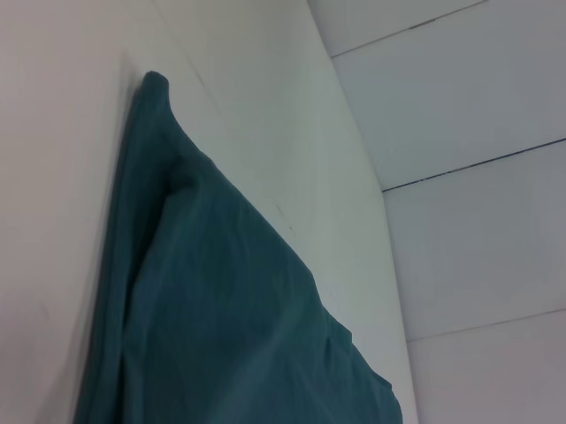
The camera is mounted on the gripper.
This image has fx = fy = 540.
what's the real distance the surface at (412, 223) to the surface at (168, 213)
Measure in centimetres. Return JSON.
Answer: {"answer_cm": 99.5}
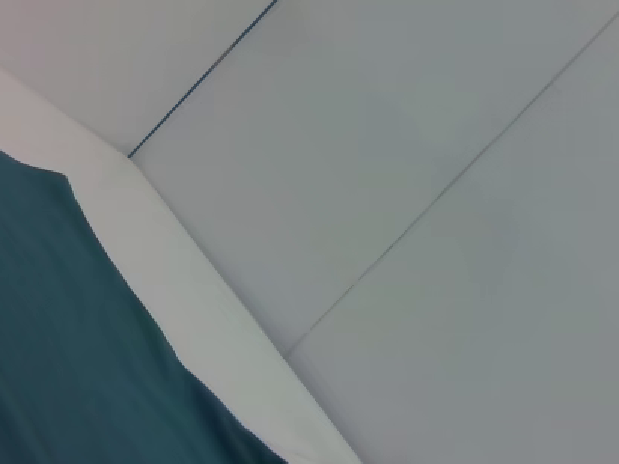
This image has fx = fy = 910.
what's the real distance the surface at (568, 241) to the surface at (216, 36)
Measure in centimetres. Return JSON.
Answer: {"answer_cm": 53.6}
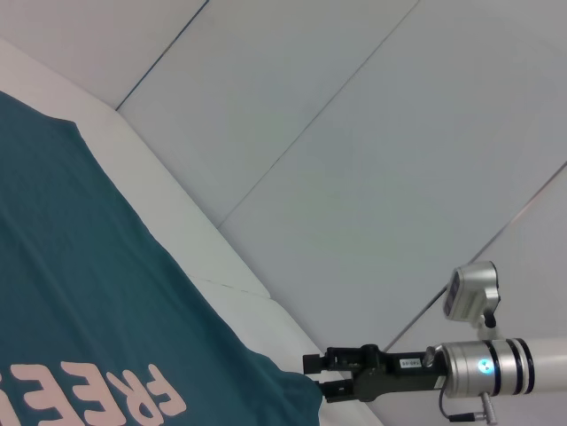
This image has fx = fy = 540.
what's the real distance the surface at (108, 103) to the surface at (107, 128)
Measure in centimetres. Return JSON.
Answer: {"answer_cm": 18.3}
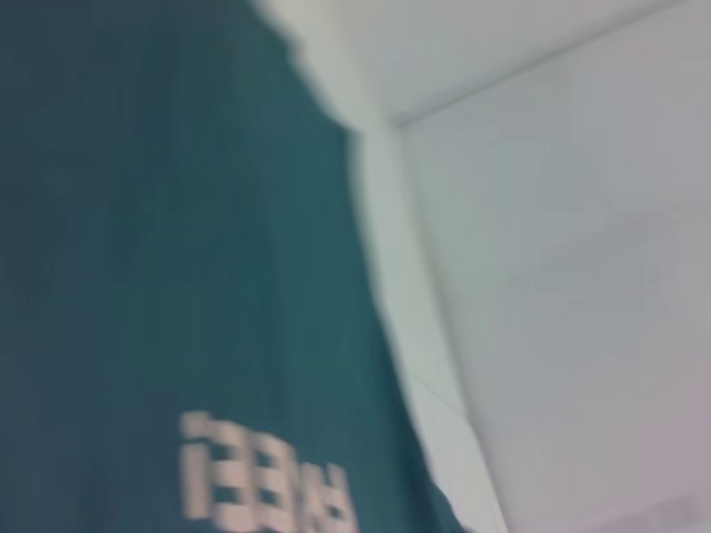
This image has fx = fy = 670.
what's the real distance the surface at (646, 503) to the surface at (389, 138)
Measure in centimetres. Return JSON.
Answer: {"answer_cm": 62.9}
